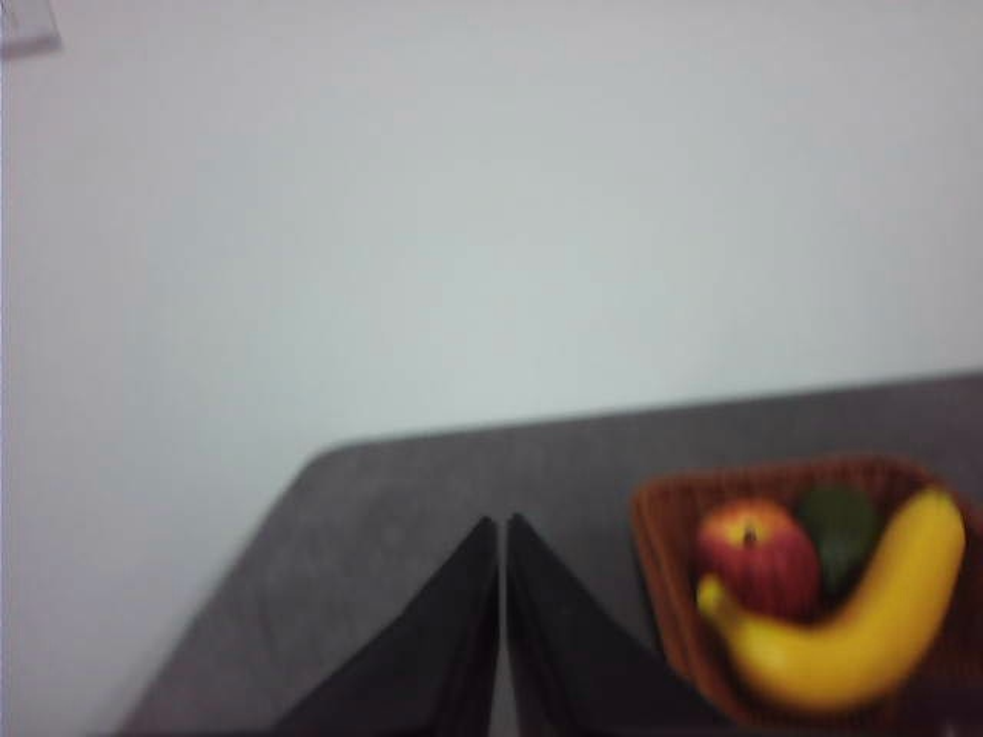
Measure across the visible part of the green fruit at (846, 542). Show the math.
True size ≈ 5.9 cm
Edges: (828, 486), (859, 578)
Size in the image = sqrt((859 - 828)^2 + (578 - 486)^2) = 97 px
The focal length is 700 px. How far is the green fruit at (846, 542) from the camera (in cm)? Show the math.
Depth = focal length * true size / size in the image = 700 * 5.9 / 97 = 42.6 cm
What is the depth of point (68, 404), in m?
0.757
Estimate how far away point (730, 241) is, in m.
0.701
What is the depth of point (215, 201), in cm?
68.8
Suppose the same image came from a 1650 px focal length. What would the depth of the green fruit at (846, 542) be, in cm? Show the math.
Depth = focal length * true size / size in the image = 1650 * 5.9 / 97 = 100.4 cm
